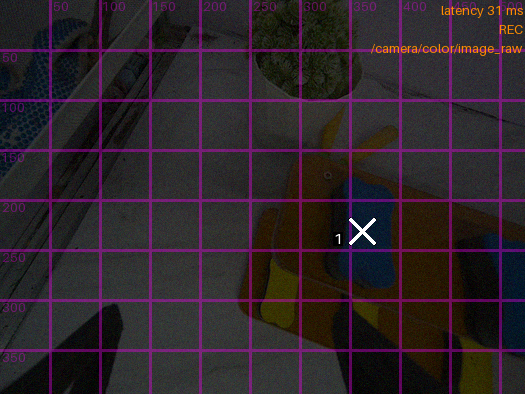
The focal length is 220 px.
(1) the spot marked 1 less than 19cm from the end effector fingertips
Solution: yes
